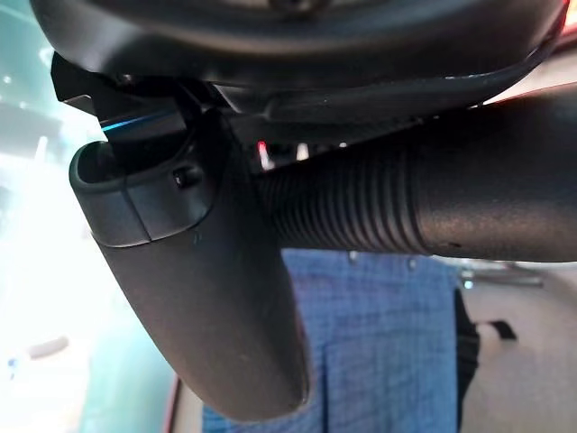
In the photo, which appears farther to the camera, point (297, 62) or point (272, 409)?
point (272, 409)

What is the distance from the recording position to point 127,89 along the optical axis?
53 mm

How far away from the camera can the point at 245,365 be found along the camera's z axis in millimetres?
78

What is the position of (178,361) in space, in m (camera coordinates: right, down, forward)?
(-0.032, 0.040, 0.080)

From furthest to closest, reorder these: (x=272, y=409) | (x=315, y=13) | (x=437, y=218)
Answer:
1. (x=272, y=409)
2. (x=437, y=218)
3. (x=315, y=13)

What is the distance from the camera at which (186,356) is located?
78 mm

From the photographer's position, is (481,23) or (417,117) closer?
(481,23)

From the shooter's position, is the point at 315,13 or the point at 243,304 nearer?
the point at 315,13

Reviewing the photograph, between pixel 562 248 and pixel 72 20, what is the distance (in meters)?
0.094

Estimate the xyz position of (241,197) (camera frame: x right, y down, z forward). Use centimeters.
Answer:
(-1.1, -0.7, 6.7)

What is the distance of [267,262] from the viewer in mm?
72

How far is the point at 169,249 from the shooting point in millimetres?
61

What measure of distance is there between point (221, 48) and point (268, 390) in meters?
0.087

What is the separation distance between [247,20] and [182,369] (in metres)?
0.089

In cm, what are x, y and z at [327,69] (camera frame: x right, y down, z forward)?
(0.7, -2.7, 4.7)

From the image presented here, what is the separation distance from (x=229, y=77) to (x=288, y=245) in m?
0.050

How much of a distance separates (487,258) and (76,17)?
0.302 ft

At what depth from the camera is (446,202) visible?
6.0 centimetres

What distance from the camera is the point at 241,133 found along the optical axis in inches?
3.00

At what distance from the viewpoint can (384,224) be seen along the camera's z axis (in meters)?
0.067

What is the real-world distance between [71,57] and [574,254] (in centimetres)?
10.2

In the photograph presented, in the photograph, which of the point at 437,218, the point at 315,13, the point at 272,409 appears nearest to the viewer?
the point at 315,13

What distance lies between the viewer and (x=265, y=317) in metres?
0.072
